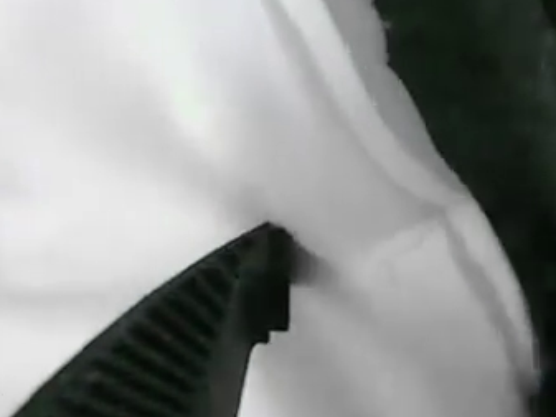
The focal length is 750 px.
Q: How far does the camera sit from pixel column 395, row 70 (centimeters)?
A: 10.8 centimeters
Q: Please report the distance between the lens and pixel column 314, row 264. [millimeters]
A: 122 millimeters
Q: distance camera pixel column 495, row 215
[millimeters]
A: 111 millimeters
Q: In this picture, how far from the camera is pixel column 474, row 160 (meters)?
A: 0.110 meters
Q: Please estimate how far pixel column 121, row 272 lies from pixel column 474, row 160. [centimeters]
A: 6.6 centimeters
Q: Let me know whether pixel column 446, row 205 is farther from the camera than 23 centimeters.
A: no
